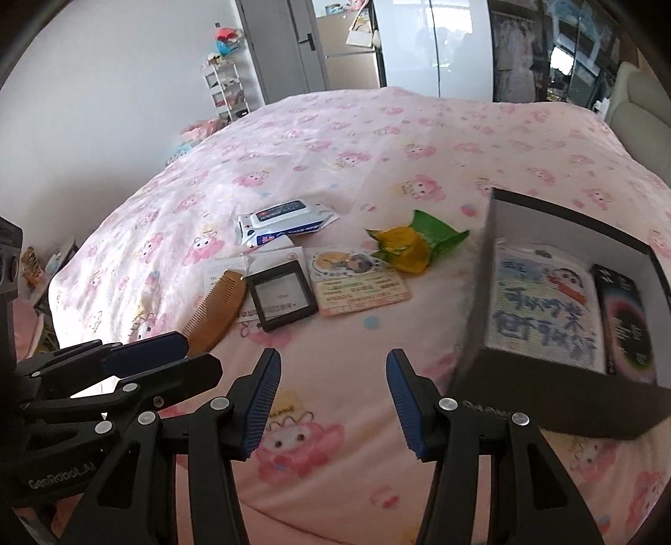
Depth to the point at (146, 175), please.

approx. 167.2 centimeters

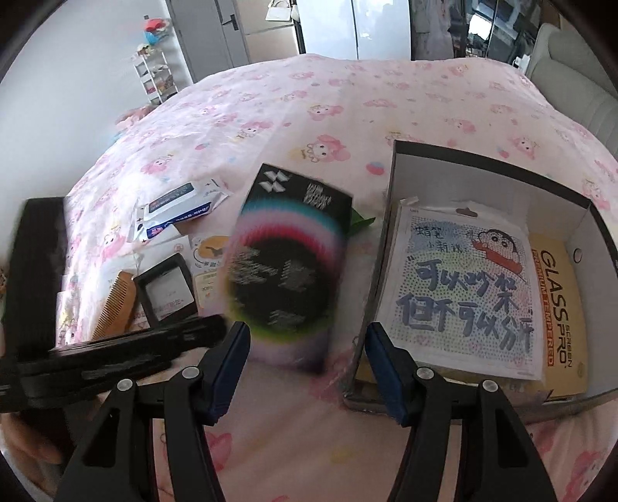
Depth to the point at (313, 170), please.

approx. 33.5 centimeters

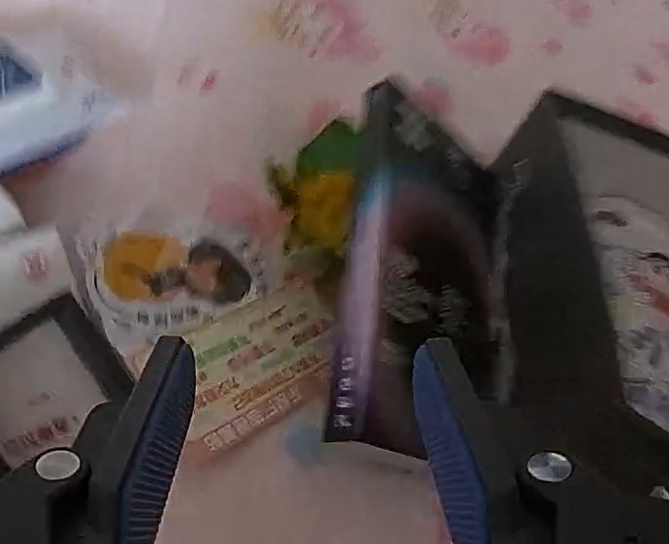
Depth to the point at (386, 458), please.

approx. 26.4 centimeters

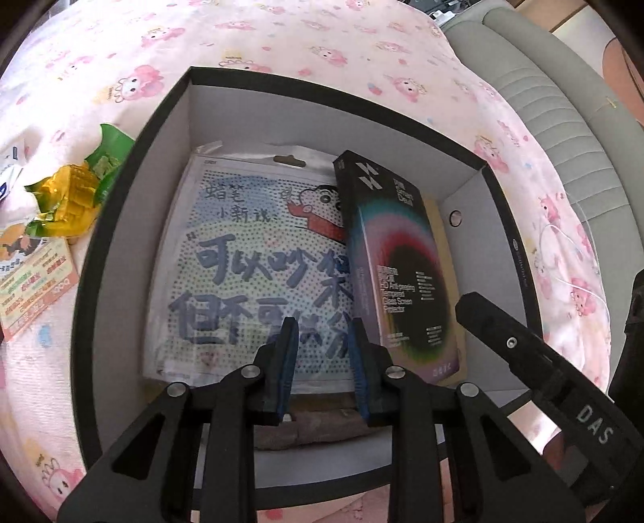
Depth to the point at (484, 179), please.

approx. 21.3 centimeters

